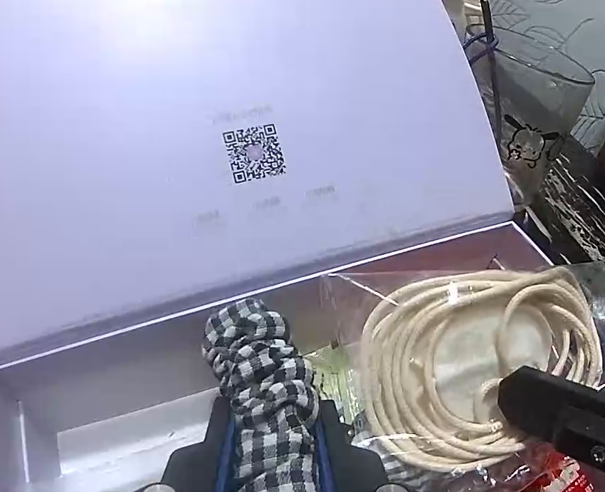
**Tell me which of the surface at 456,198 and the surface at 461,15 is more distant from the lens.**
surface at 461,15

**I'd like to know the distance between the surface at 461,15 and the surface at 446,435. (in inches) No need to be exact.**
12

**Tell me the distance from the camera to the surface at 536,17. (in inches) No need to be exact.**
18

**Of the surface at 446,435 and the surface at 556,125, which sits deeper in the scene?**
surface at 556,125

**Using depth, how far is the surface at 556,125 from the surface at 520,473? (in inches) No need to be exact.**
8

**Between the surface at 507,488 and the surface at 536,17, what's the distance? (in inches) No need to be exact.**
22

